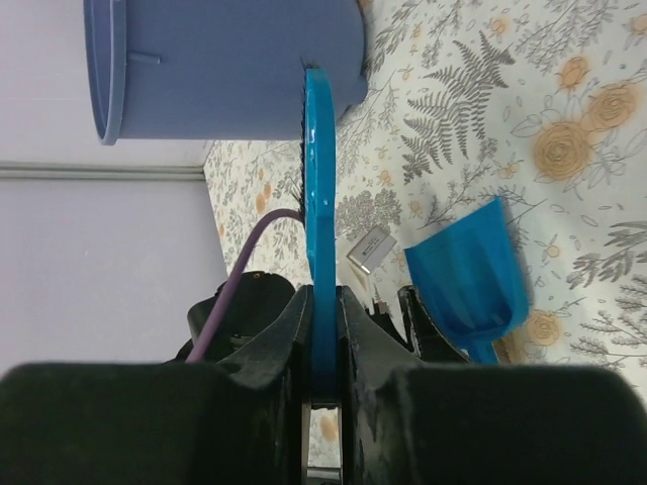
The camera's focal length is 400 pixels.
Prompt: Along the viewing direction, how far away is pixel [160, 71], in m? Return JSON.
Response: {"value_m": 0.333}

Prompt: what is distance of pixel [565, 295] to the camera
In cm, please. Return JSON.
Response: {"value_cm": 30.4}

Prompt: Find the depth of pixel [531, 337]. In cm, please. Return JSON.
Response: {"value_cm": 33.0}

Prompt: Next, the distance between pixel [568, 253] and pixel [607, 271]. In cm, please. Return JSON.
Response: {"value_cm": 2.8}

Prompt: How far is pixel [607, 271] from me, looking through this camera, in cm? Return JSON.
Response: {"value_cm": 28.0}

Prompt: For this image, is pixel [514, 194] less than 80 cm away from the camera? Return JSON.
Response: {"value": true}

